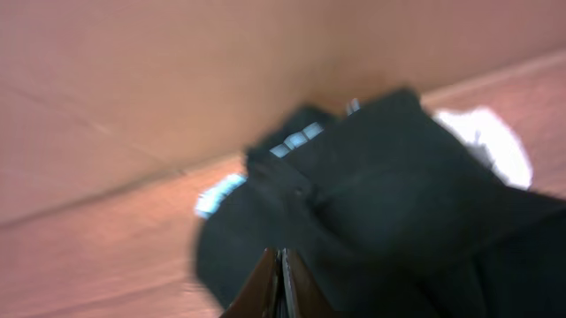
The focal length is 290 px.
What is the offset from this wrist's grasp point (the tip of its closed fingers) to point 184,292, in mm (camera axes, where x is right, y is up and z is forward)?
(-127, -144, 283)

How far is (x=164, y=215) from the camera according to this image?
42.9 cm

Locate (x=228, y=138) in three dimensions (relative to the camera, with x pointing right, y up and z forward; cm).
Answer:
(-7.4, 2.8, 41.1)

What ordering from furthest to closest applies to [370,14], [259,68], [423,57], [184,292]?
[184,292]
[423,57]
[259,68]
[370,14]

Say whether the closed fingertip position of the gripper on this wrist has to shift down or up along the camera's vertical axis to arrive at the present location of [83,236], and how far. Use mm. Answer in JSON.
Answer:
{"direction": "down", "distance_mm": 93}

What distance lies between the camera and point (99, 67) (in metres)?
0.256

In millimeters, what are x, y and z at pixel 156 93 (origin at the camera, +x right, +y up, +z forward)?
(-129, 68, 299)

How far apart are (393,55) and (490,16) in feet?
0.319

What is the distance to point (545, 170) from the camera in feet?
0.997

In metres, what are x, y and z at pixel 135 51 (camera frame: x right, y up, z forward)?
(-0.126, 0.092, 0.248)

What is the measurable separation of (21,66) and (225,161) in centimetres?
25.0

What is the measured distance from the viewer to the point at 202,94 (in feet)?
1.037

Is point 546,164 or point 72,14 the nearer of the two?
point 72,14

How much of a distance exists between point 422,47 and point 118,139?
37.4 centimetres

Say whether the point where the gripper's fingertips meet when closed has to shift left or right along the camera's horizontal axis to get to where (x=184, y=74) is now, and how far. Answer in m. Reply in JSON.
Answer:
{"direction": "left", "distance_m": 0.095}

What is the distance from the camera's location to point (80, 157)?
379mm

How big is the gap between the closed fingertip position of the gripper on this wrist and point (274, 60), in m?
0.237

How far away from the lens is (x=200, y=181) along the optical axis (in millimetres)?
434

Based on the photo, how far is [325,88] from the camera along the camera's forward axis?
0.348 meters

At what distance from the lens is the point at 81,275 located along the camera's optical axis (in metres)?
0.437

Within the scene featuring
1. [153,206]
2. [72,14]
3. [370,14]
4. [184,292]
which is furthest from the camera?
[153,206]

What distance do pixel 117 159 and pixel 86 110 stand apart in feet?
0.375

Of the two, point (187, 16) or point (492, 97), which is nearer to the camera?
point (187, 16)

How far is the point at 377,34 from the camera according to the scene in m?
0.284

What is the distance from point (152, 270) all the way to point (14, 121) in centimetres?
24.4

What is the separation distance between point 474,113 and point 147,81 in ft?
1.217
